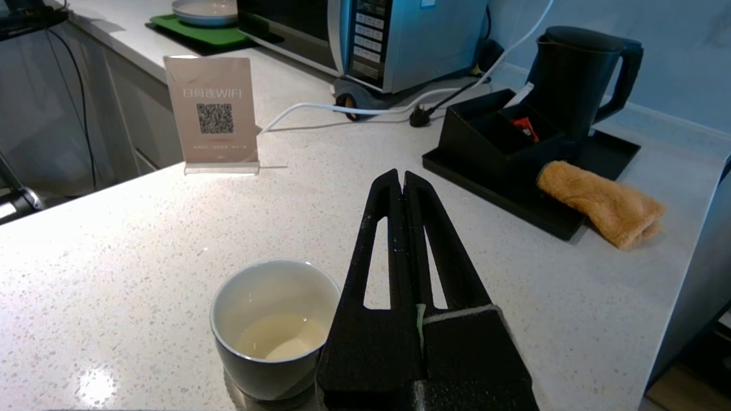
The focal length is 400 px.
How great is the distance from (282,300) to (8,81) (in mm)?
1578

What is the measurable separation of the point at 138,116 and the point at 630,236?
122.7 cm

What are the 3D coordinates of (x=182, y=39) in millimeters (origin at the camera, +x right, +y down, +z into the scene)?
(-456, -414, 1000)

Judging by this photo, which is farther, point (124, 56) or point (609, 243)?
point (124, 56)

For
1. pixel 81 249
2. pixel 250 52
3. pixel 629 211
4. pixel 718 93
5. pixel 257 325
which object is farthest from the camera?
pixel 250 52

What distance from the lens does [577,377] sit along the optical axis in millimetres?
365

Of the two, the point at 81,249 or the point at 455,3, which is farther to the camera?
the point at 455,3

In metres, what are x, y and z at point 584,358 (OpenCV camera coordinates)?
(0.210, 0.147, 0.381)

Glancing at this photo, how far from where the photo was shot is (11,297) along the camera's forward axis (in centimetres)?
37.8

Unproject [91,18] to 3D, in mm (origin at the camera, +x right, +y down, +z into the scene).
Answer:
(-746, -510, 1089)

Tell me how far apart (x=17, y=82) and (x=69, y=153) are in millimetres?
297

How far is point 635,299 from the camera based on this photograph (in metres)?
0.444

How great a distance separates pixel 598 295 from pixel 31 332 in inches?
22.10

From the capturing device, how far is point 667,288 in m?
0.461

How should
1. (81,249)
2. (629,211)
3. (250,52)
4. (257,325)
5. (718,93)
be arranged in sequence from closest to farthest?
(257,325) < (81,249) < (629,211) < (718,93) < (250,52)

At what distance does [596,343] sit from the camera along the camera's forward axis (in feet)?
1.298

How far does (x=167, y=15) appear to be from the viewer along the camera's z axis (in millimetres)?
1158

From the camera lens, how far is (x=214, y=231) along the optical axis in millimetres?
473

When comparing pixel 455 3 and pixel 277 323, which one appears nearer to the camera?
pixel 277 323

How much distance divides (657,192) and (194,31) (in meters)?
1.050

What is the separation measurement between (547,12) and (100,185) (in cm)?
173.9

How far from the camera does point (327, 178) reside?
1.890ft

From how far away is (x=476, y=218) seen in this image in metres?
0.534
